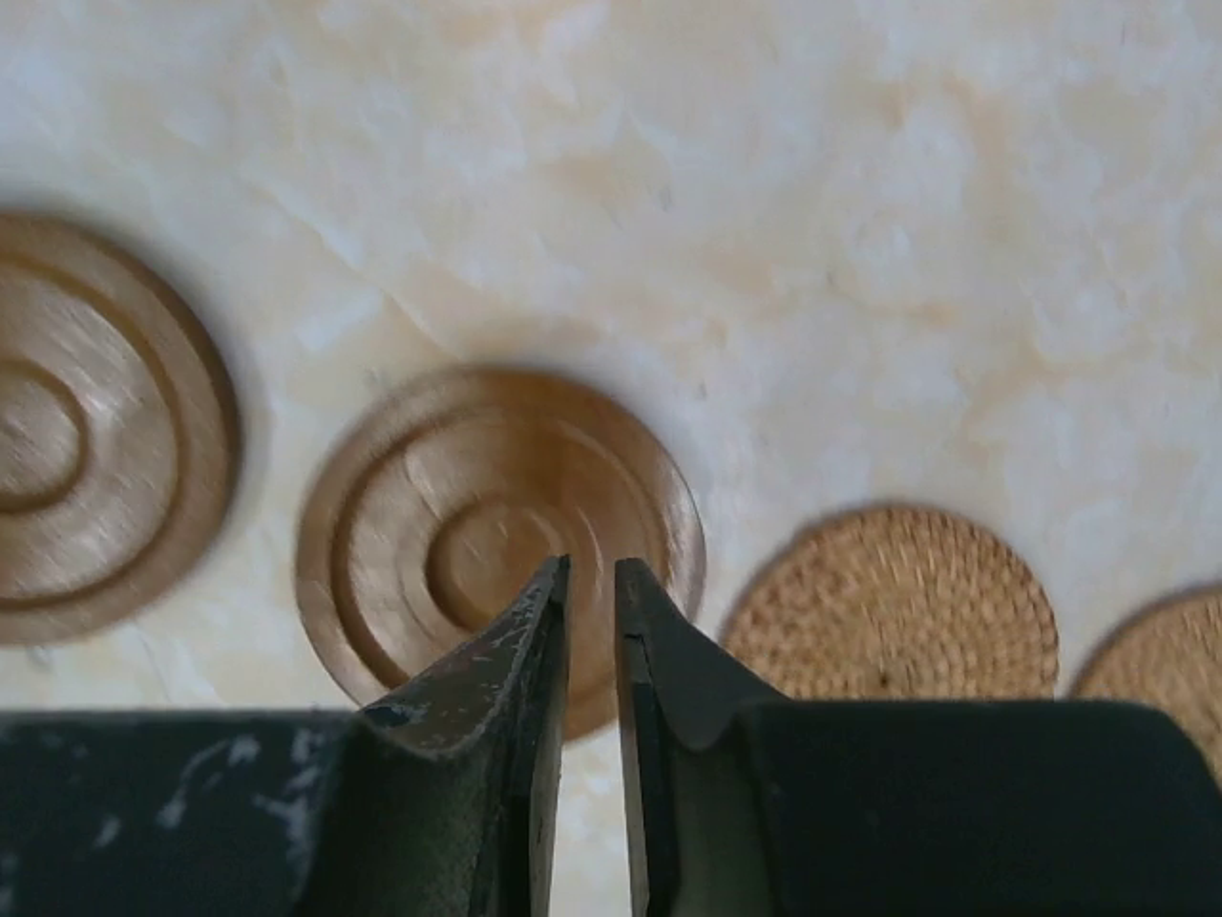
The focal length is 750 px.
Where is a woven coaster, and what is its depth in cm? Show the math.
Position in the image: (892, 600)
Endpoints: (741, 602), (1049, 602)
Apparent size = 1049 - 741 = 308 px
True size ≈ 9.5 cm
Distance from the camera = focal length * true size / apparent size = 750 * 9.5 / 308 = 23.1 cm
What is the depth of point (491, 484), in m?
0.198
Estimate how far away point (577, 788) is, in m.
0.227
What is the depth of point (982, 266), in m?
0.206
